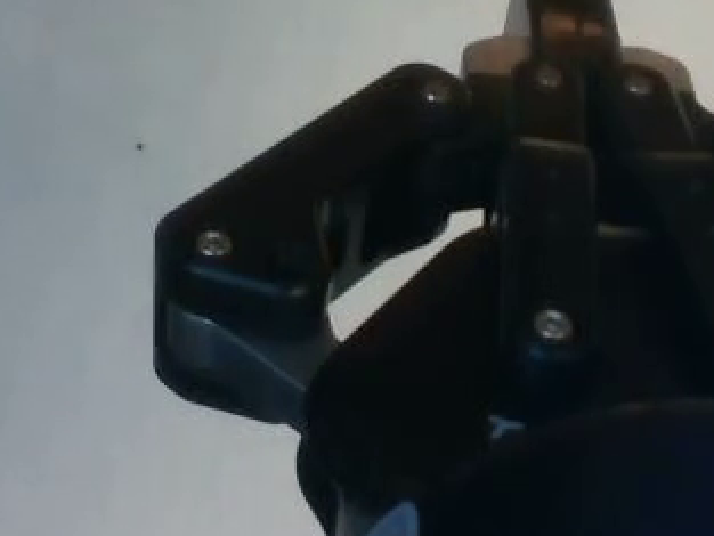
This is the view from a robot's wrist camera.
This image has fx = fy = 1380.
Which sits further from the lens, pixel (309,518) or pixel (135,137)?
The more distant is pixel (309,518).
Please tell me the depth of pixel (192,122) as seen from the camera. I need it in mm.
The depth is 427 mm.
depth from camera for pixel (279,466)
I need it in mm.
The camera is 501 mm from pixel (279,466).
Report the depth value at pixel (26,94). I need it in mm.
I'd estimate 421 mm.
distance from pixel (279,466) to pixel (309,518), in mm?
My estimate is 27 mm.
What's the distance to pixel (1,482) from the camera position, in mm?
About 500 mm from the camera.
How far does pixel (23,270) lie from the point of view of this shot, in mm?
That's 453 mm.
